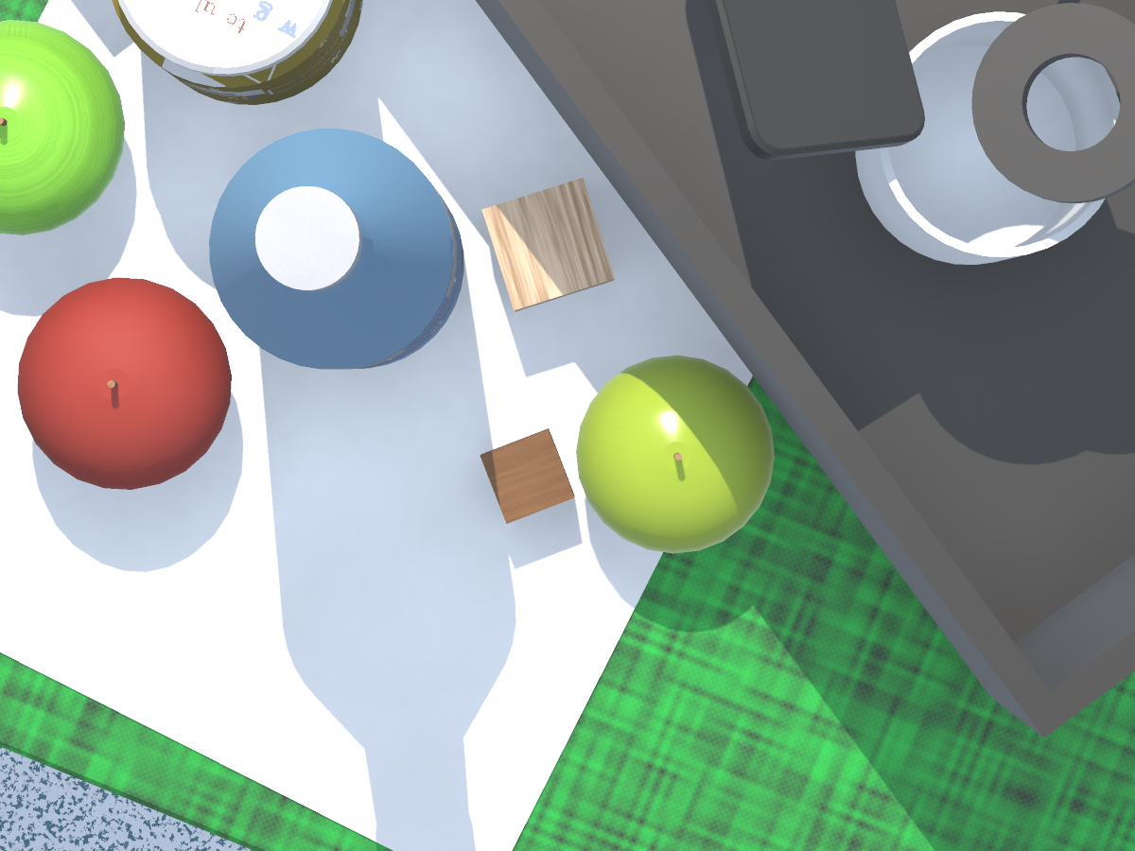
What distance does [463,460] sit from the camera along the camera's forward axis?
1507mm

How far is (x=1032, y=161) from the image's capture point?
4.507 ft

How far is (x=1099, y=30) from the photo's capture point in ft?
4.491

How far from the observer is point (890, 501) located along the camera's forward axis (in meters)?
1.337

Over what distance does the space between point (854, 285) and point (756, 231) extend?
40mm

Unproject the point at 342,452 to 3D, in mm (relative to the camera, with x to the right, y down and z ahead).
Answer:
(-81, 10, 1507)

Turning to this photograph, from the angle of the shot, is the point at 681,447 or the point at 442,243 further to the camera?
the point at 681,447

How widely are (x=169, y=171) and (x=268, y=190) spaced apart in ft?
0.737

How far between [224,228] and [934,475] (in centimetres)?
31.9

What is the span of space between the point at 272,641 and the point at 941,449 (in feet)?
0.820

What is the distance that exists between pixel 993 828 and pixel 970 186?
23.1 centimetres

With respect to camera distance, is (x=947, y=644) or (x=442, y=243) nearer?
(x=442, y=243)

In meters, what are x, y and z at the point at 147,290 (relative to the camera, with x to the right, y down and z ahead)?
(-0.146, -0.047, 1.456)

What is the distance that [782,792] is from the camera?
4.954 ft

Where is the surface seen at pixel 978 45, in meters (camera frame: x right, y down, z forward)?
(0.147, -0.136, 1.498)

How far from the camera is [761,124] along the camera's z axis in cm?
134.8

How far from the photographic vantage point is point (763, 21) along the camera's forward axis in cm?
135.9

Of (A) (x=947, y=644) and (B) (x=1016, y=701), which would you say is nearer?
(B) (x=1016, y=701)

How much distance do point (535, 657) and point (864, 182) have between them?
8.16 inches

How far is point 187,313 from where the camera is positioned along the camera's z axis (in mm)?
1457

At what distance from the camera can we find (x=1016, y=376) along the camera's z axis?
4.933ft
